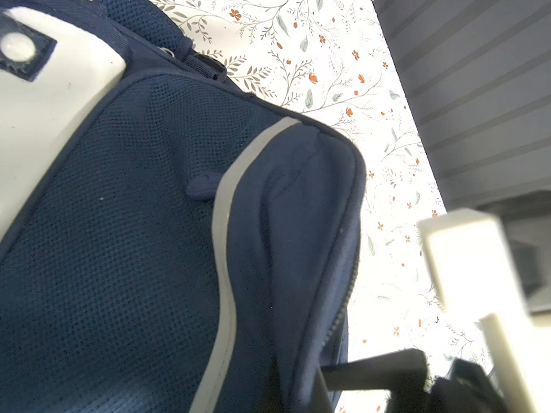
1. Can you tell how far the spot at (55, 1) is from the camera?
0.165 metres
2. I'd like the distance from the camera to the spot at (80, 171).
0.140 metres
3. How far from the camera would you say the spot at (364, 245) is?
0.395 metres
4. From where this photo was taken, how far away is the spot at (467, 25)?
0.463 metres
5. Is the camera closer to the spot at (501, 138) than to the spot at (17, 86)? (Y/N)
N
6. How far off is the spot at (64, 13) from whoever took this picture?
0.165 metres
